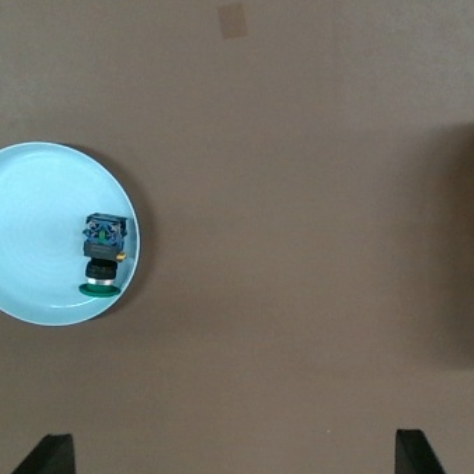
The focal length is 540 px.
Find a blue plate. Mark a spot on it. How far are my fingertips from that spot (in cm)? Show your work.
Where the fingertips would meet: at (238, 441), depth ≈ 16.4 cm
Blue plate: at (24, 203), depth ≈ 53.8 cm
Forward = object depth - fingertip depth = 53.8 - 16.4 = 37.4 cm
Right of the fingertips ≈ -23.7 cm
Down from the fingertips ≈ -9.5 cm
Total distance = √(forward² + right² + down²) = √(37.4² + (-23.7)² + (-9.5)²) = 45.3 cm
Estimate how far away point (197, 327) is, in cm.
56.7
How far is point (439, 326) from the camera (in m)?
0.56
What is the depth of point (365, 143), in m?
0.52
